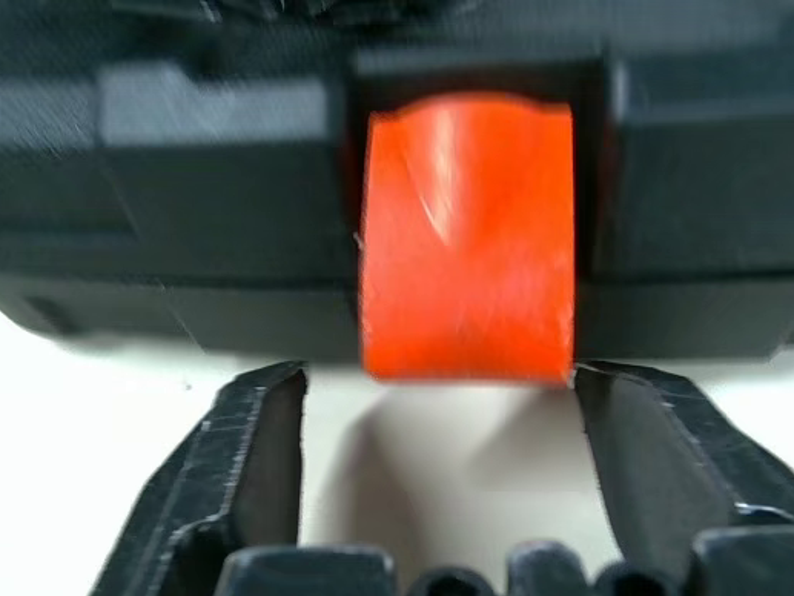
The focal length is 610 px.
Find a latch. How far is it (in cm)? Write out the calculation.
Pixel: (469, 231)
Endpoints: (467, 94), (467, 380)
Span in the image = 380 - 94 = 286 px
Real span ≈ 3.8 cm
Distance = focal length × real span / span in the image = 610 × 3.8 / 286 = 8.1 cm
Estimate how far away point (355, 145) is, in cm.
8.4
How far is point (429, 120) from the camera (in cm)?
8.0
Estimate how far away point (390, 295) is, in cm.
7.7
